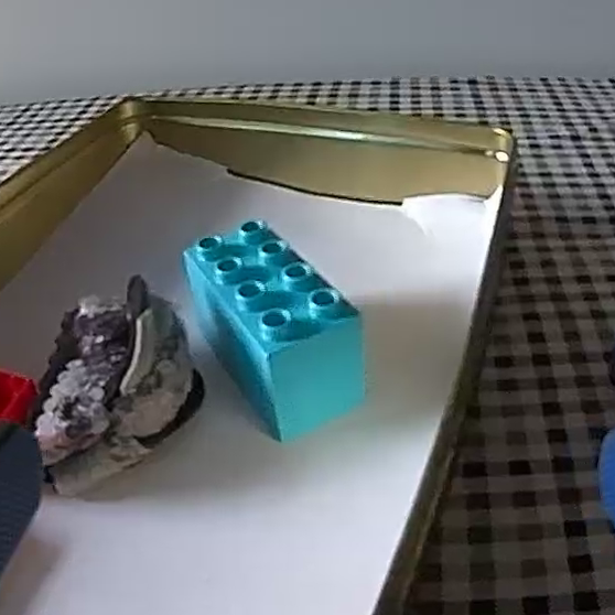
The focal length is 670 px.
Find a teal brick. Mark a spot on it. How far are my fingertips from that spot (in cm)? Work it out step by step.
Where the fingertips would meet: pixel (320, 404), depth ≈ 13.1 cm
Teal brick: pixel (273, 317), depth ≈ 18.6 cm
Forward = object depth - fingertip depth = 18.6 - 13.1 = 5.5 cm
Right of the fingertips ≈ -1.3 cm
Down from the fingertips ≈ -1.0 cm
Straight-line distance = sqrt(forward^2 + right^2 + down^2) = sqrt(5.5^2 + (-1.3)^2 + (-1.0)^2) = 5.7 cm
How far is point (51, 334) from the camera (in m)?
0.237
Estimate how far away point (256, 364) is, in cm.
18.8
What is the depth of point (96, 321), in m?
0.205
